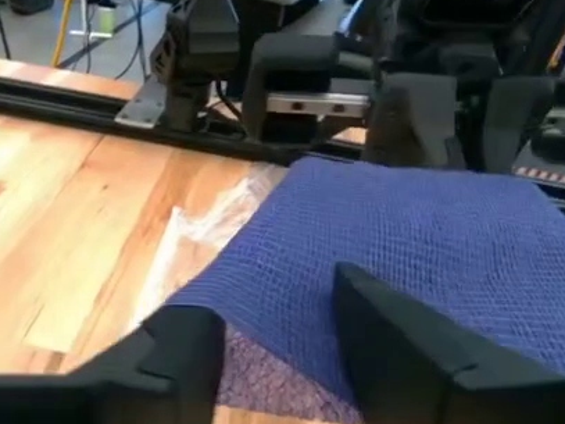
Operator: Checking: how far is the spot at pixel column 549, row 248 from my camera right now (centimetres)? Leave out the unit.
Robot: 13.7
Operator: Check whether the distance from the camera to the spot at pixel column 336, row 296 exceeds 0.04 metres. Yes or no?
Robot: Yes
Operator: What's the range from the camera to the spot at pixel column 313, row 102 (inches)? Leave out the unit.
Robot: 8.5
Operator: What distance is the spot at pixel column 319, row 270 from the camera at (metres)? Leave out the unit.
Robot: 0.117
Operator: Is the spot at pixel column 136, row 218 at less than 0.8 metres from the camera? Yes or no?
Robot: Yes
